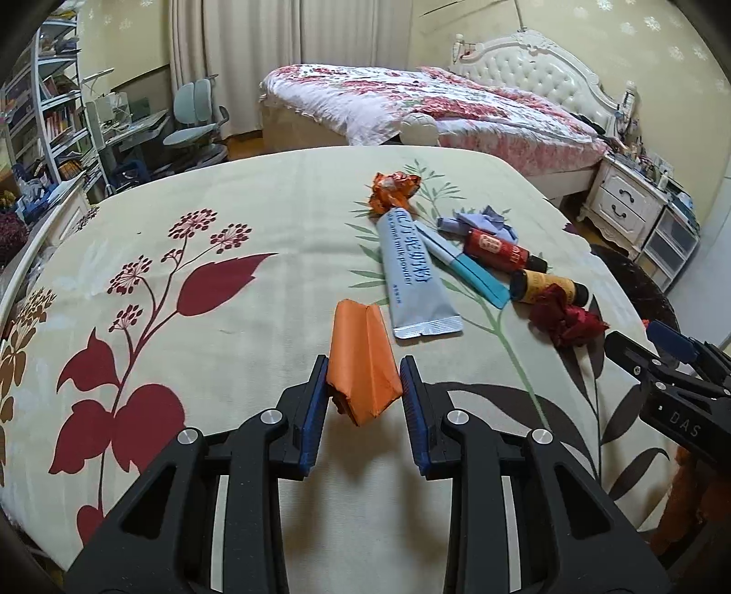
> What depth would a depth sensor at the camera report for point column 235, row 352?
Point column 235, row 352 appears at a camera distance of 15.2 cm.
> Point column 567, row 217 nearer to the lens than the table at column 205, row 365?
no
> Please determine how far apart point column 235, row 352 and the folded orange paper at column 357, row 338 are.
The distance separating point column 235, row 352 and the folded orange paper at column 357, row 338 is roughly 8.4 cm.
> What distance separates the folded orange paper at column 357, row 338 from the camera?
From where the picture was taken, the folded orange paper at column 357, row 338 is about 11.4 cm away.
> Distance of the red bottle at column 497, row 249 from the lens?
The red bottle at column 497, row 249 lies at roughly 19.5 cm from the camera.
> Tell me the distance from the viewpoint to the orange wrapper at column 392, row 189.
The depth at the orange wrapper at column 392, row 189 is 22.1 cm.
> How far from the yellow bottle at column 543, row 285 is the table at column 205, row 365?
The segment joining the table at column 205, row 365 and the yellow bottle at column 543, row 285 has a length of 22.5 cm.
> How far does point column 422, row 512 lie from the point of view of this shot?
Looking through the camera, point column 422, row 512 is about 9.9 cm away.
